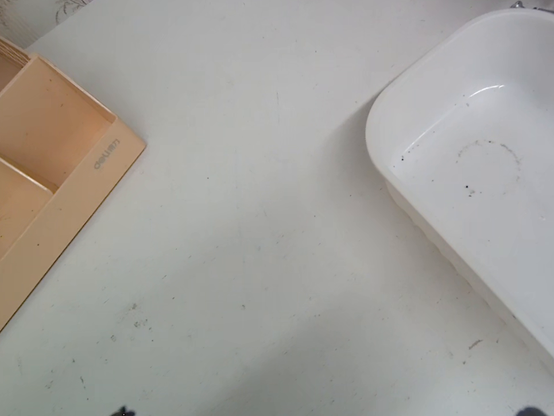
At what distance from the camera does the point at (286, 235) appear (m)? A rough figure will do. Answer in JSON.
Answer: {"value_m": 0.32}
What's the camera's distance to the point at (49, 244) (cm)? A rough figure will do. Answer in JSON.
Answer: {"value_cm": 37}
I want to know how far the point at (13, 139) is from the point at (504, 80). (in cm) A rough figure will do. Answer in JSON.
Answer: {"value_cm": 42}
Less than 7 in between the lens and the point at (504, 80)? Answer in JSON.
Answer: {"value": false}
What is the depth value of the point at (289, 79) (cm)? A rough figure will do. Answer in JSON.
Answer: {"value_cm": 38}
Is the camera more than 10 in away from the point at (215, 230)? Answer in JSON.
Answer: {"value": true}
